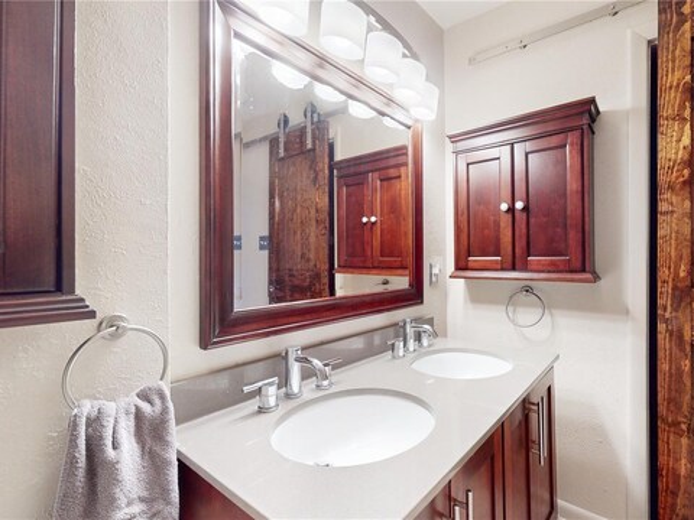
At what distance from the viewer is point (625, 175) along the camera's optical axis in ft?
4.80

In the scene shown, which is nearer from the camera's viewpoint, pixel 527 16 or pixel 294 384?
pixel 294 384

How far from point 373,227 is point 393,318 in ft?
1.38

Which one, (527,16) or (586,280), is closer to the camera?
(586,280)

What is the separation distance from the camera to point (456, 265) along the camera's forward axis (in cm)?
178

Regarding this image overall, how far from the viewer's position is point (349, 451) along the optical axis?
3.34ft

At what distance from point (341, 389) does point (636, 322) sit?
127 centimetres

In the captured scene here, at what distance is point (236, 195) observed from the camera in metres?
1.01

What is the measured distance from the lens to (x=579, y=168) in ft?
4.69

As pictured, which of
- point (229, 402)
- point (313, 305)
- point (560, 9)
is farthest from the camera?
point (560, 9)

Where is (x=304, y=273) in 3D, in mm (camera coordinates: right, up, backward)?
(-145, -47, -1239)

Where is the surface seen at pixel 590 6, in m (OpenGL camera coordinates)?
(1.07, 1.12, -1.54)

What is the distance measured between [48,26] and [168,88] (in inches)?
10.2

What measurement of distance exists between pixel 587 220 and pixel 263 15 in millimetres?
1375

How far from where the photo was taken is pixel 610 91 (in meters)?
1.50

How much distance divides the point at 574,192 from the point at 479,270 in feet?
1.68

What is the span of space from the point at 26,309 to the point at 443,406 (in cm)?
90

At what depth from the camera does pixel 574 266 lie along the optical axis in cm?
143

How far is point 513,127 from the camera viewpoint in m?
1.58

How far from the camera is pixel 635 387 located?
1441 millimetres

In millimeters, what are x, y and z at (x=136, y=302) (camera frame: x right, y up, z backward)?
(-442, -90, -772)

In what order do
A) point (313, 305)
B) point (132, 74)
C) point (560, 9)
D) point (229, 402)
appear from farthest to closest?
1. point (560, 9)
2. point (313, 305)
3. point (229, 402)
4. point (132, 74)

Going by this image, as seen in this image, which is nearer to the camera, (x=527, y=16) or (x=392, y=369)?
(x=392, y=369)
